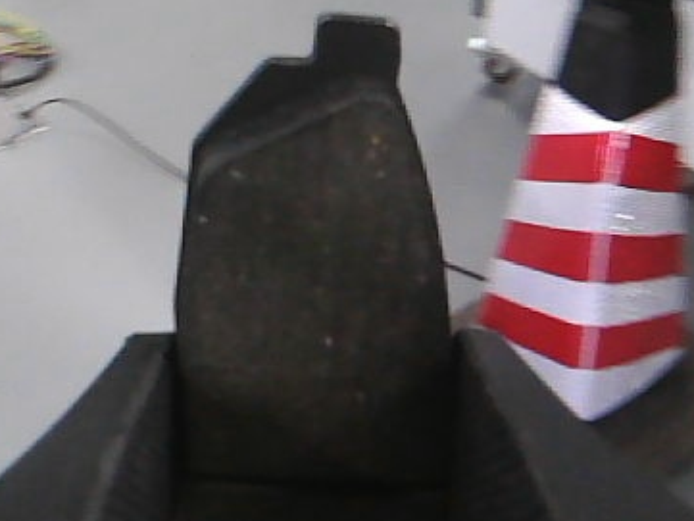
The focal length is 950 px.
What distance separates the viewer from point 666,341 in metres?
1.27

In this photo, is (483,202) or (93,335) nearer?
(93,335)

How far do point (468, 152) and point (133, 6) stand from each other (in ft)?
3.26

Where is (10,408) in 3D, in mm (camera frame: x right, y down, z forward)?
(-499, 218, 1426)

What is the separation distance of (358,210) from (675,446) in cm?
128.2

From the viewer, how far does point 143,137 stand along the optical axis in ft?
6.23

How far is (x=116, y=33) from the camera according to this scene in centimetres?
220.7

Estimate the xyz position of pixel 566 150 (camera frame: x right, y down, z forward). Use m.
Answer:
(0.247, -0.124, 1.076)

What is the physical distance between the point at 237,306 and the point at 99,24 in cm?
227.7

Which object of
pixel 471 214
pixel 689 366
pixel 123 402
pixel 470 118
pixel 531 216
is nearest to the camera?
pixel 123 402

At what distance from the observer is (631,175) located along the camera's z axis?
3.447ft

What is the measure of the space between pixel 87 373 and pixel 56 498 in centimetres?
143.9

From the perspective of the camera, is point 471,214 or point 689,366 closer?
point 689,366

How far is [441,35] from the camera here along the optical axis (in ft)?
6.99

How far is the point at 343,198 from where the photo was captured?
0.12 m

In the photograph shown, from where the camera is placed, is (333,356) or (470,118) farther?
(470,118)

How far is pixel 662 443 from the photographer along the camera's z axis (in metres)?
1.30

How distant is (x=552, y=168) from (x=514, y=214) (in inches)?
4.16

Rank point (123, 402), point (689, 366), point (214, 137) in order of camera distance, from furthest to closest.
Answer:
point (689, 366), point (214, 137), point (123, 402)

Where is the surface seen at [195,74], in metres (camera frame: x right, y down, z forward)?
(-0.337, -0.413, 2.068)

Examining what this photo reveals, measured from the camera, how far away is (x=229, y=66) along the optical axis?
2.08 meters

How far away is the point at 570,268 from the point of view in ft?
3.76

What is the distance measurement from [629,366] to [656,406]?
0.394 ft
